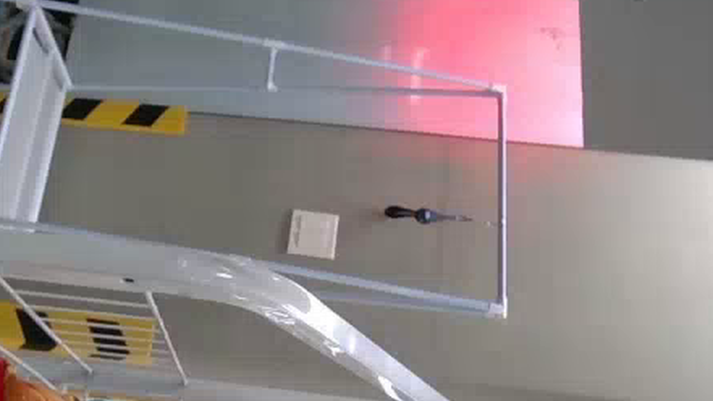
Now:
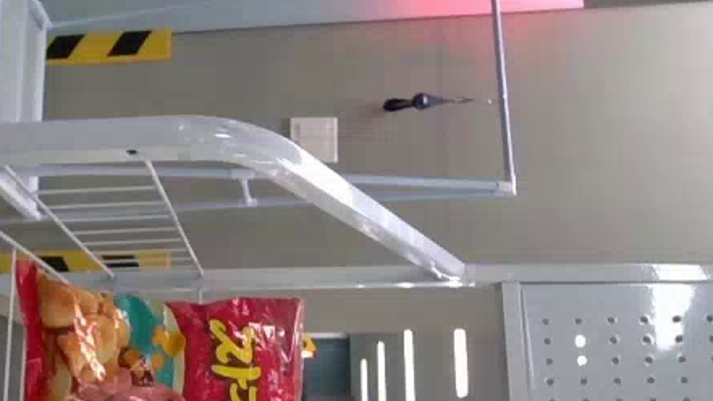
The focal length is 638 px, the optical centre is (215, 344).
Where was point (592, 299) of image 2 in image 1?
out of view
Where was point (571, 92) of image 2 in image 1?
[566, 225]
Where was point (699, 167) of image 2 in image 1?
[682, 314]
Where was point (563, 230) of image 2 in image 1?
[547, 357]
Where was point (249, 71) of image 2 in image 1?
[259, 159]
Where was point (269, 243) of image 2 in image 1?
[256, 329]
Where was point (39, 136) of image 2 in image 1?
[28, 249]
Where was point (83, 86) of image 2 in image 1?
[93, 149]
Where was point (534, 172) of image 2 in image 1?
[524, 296]
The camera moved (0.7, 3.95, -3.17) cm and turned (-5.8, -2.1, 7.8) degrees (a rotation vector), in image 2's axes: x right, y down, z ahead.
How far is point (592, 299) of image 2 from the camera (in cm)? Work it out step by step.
Same point in image 1: out of view, so can't triangulate
Depth by eye ~ 49.8 cm
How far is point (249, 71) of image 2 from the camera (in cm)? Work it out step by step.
Same point in image 1: (259, 159)
Lens distortion: small
Without the rotation = (259, 159) rotated by (5.8, 2.1, -7.8) degrees = (253, 80)
Shift in y = 80 - 71 = 9 px, too small to triangulate
Depth by eye ~ 164.9 cm
